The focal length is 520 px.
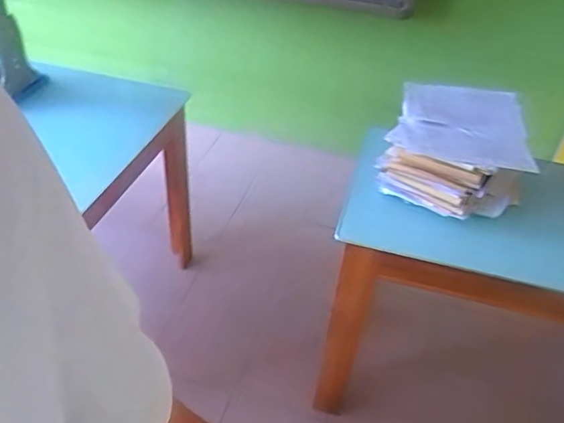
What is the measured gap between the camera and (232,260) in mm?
2045

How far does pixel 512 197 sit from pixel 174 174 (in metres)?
1.11

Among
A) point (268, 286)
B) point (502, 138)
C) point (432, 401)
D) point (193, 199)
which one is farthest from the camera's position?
point (193, 199)

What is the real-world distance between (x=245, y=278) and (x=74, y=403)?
1748 mm

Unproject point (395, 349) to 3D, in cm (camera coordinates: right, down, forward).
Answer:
(38.1, 46.4, 174.6)

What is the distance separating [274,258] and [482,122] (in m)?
1.05

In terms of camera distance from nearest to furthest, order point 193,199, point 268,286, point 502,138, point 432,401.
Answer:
point 502,138 → point 432,401 → point 268,286 → point 193,199

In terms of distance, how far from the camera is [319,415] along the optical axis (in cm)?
157.7

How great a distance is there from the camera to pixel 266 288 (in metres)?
1.94

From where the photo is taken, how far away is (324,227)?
2115 mm

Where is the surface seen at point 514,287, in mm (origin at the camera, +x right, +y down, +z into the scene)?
(494, 162, 1108)

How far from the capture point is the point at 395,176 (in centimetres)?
123.5

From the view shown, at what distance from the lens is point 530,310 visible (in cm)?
113.0

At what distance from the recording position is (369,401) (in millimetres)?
1657

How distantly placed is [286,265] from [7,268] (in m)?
1.81

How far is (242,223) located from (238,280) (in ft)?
0.90

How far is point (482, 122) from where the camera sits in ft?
3.98

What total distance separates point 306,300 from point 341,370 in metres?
0.35

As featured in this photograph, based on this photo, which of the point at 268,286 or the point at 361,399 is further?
the point at 268,286

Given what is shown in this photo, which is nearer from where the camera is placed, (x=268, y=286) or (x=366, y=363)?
(x=366, y=363)

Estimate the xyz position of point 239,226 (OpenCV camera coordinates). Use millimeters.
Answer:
(-175, 62, 2143)

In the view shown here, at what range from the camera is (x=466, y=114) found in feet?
4.04

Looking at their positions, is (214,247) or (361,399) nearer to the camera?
(361,399)
